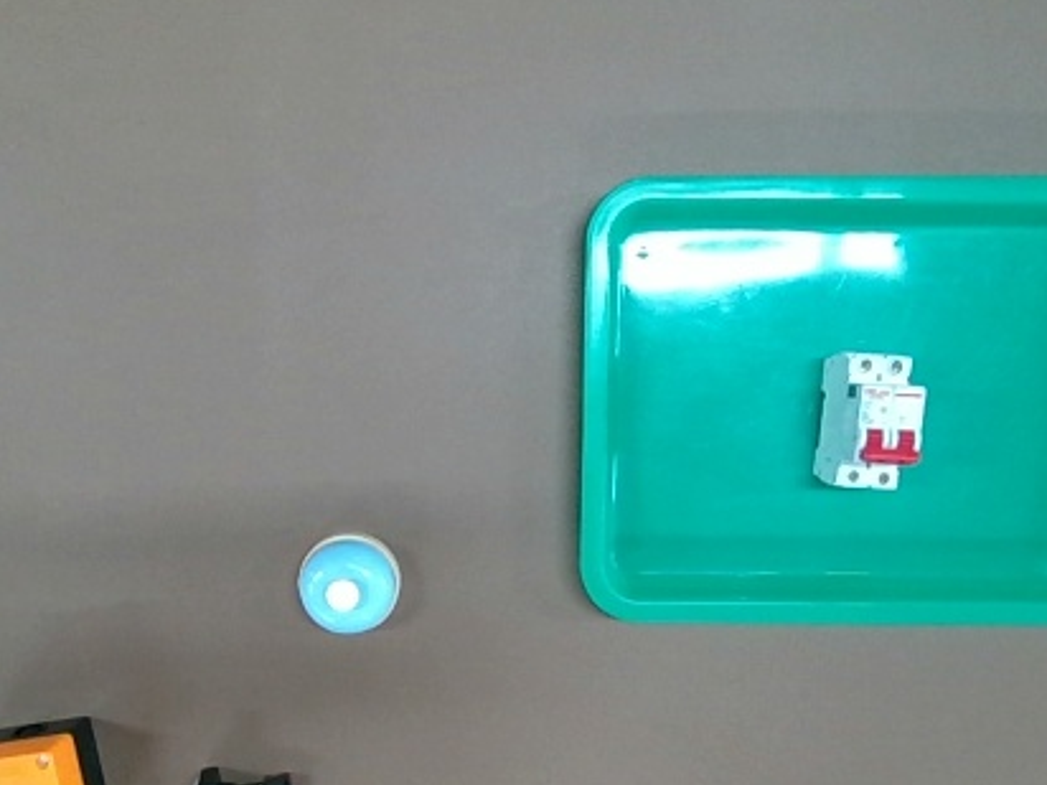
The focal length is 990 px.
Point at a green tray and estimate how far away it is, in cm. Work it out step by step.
Pixel: (1017, 283)
Edge pixels: (871, 620), (874, 178)
Size in the image = sqrt((874 - 871)^2 + (620 - 178)^2) = 442 px
True size ≈ 26.2 cm
Depth = focal length * true size / size in the image = 990 * 26.2 / 442 = 58.7 cm
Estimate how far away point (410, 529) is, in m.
0.63
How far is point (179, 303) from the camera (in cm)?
61.3
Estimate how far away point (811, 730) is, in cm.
64.2
